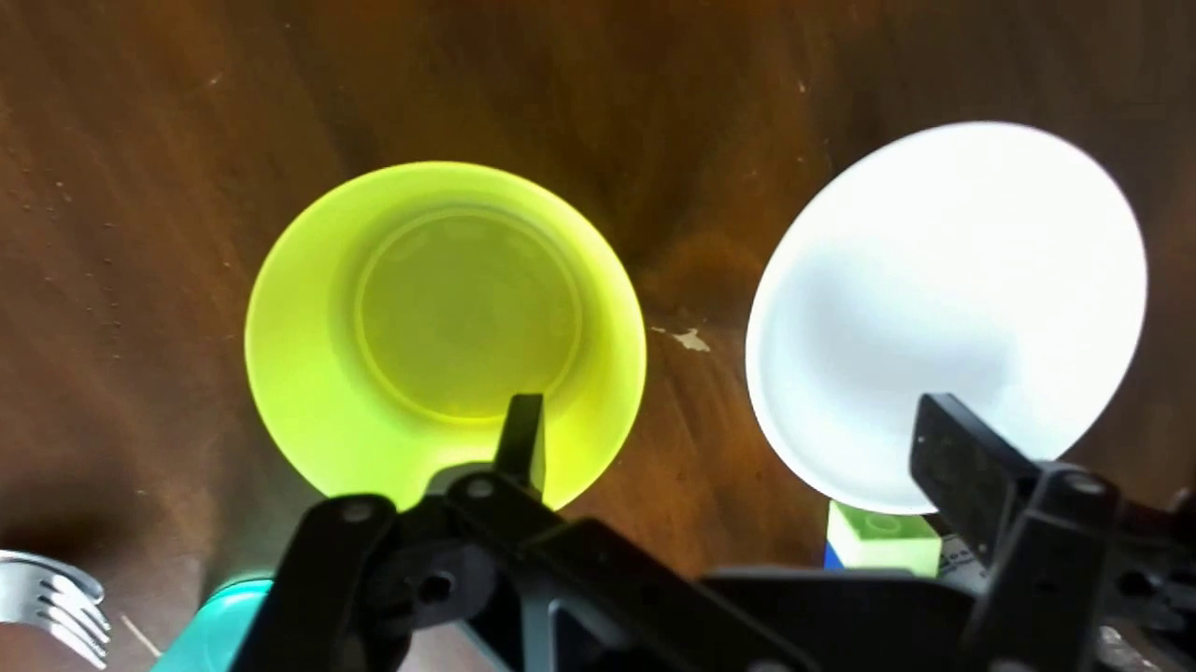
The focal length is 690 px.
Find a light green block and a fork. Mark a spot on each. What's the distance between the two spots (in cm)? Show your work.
Light green block: pixel (878, 539), depth ≈ 26.1 cm
Fork: pixel (51, 595), depth ≈ 26.7 cm
Offset in the image plane ≈ 32.1 cm
Depth offset = 26.7 − 26.1 = 0.6 cm
Distance = √(offset in the image plane² + depth offset²) = √(32.1² + 0.6²) = 32.1 cm
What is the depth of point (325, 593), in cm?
8.9
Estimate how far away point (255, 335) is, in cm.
20.1
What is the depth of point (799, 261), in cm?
22.9
